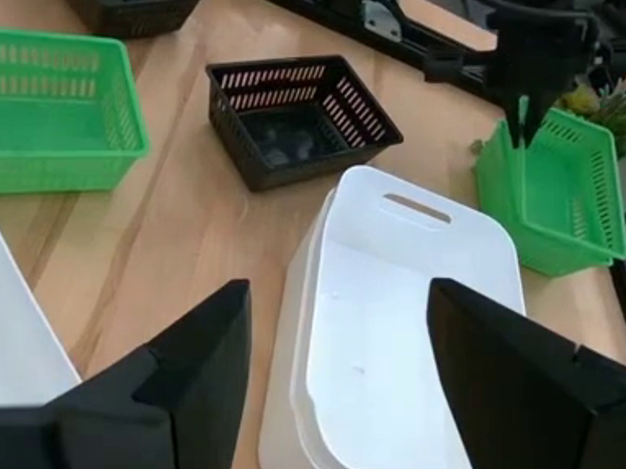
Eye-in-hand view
How far to go forward till I'm level with the black basket near (303, 123), in cm? Roughly is fine.
Answer:
41
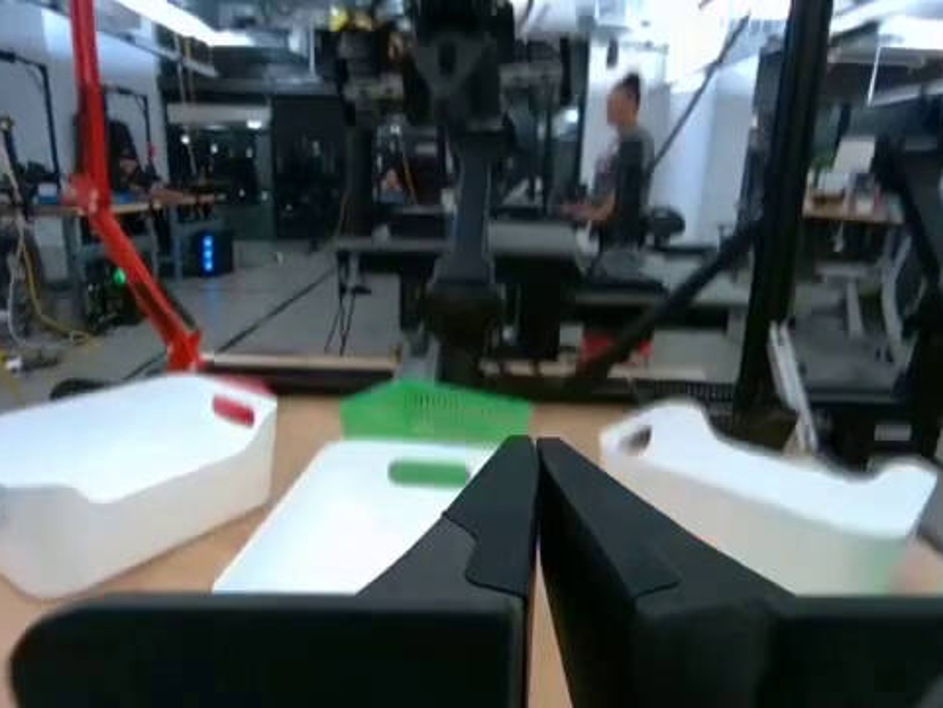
How far to go forward till I'm level with the white basket near (132, 490), in cm? Roughly is fine.
Answer:
25
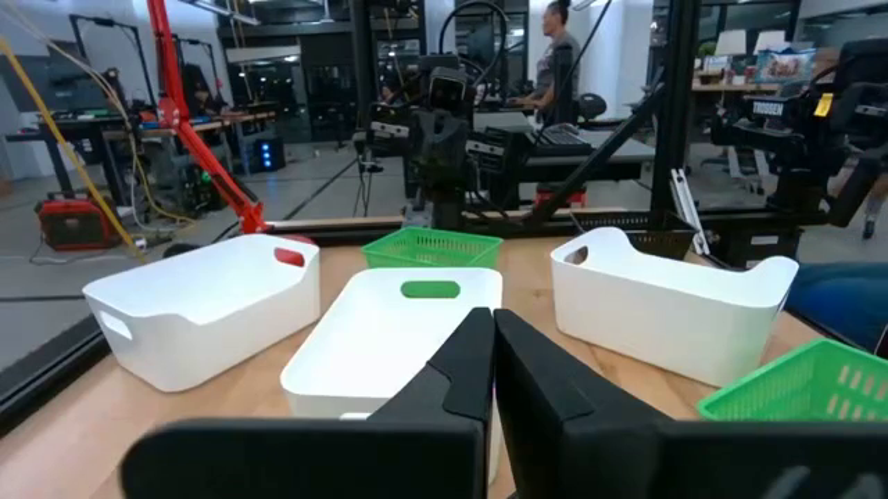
How far to go forward till I'm level with the white basket near (680, 313), in cm? Roughly is fine.
Answer:
23
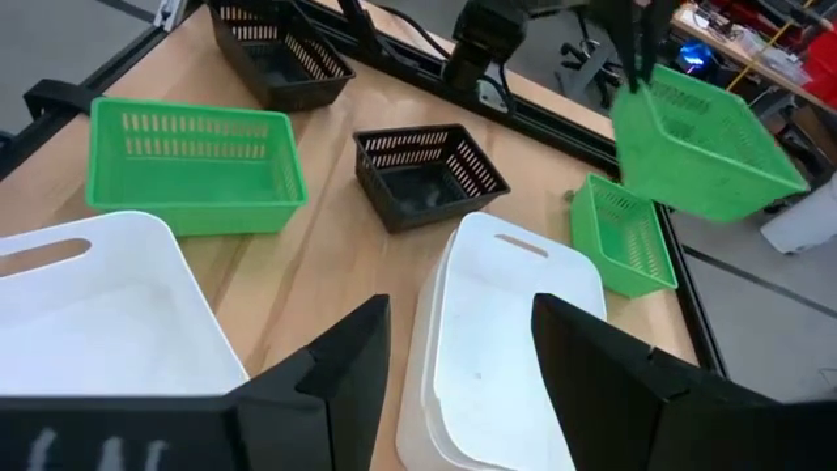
How far to go forward till I'm level with the black basket near (428, 175), in cm? Roughly is fine.
Answer:
41
